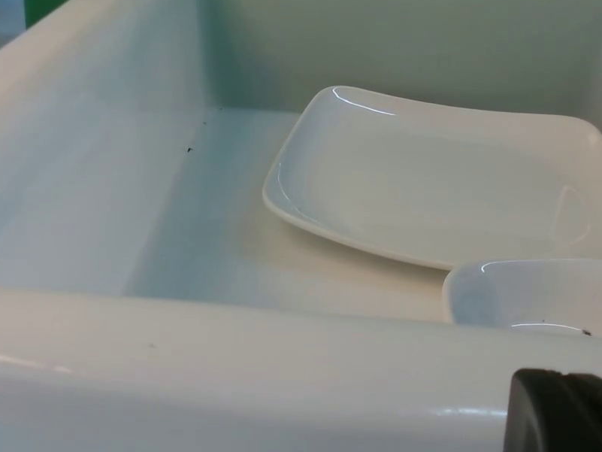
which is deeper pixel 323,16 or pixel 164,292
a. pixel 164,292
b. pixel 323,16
b. pixel 323,16
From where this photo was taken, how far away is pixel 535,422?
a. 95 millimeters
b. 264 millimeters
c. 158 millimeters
a. 95 millimeters
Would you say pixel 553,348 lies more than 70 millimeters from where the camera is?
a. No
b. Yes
b. Yes
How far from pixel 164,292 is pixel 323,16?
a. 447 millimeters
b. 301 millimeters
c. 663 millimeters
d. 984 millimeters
b. 301 millimeters
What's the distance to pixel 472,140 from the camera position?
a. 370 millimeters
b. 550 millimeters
b. 550 millimeters
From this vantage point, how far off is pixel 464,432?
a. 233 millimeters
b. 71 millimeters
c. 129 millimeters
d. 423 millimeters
c. 129 millimeters
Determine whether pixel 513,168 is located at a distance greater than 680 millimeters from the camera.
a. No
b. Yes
a. No
